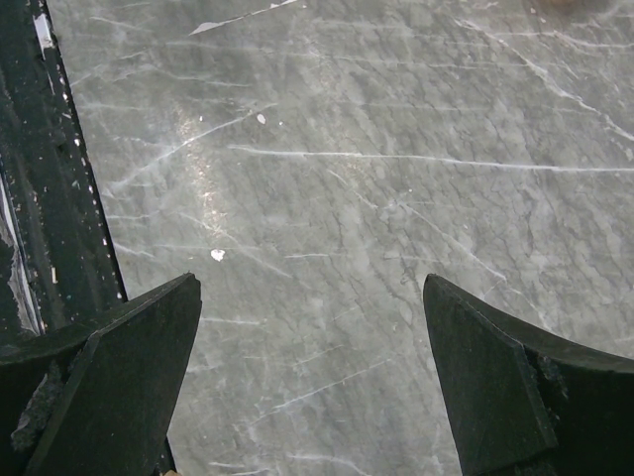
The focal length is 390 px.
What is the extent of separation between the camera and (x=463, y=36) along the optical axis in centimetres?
29.9

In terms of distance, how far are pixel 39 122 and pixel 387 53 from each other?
0.27 metres

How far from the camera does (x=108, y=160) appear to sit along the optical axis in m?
0.29

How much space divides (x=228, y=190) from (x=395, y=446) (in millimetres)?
218

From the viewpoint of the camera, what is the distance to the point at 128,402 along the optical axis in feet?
0.32

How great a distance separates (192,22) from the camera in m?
0.30

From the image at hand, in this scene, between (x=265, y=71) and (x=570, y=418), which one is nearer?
(x=570, y=418)

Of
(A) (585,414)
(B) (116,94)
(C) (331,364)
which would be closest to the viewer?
(A) (585,414)

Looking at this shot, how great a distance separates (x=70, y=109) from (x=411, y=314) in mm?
300

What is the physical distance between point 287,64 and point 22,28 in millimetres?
211

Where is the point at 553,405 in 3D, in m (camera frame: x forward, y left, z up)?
(0.064, -0.038, -0.028)

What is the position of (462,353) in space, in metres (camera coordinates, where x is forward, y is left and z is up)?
(0.107, -0.038, -0.032)

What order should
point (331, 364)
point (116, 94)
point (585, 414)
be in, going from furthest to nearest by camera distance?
point (116, 94), point (331, 364), point (585, 414)

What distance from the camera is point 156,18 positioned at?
0.998 ft

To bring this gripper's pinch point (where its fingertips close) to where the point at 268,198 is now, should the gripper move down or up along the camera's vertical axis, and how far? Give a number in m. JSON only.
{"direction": "up", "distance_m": 0.046}

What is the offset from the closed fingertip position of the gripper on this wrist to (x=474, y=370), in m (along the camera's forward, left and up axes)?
(-0.051, -0.043, -0.016)

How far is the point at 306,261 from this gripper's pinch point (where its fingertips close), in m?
0.13

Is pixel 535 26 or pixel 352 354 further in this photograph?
pixel 535 26

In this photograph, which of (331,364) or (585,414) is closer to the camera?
(585,414)

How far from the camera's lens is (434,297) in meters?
0.13

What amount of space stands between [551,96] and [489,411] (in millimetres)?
285

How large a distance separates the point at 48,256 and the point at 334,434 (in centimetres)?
24.5

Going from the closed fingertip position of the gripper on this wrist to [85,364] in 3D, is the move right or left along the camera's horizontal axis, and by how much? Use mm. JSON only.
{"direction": "left", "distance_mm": 43}

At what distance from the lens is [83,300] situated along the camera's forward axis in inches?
11.07

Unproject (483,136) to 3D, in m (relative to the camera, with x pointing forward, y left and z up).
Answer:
(0.291, -0.120, 0.075)

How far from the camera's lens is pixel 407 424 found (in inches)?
10.67

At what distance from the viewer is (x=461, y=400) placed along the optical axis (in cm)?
10.8
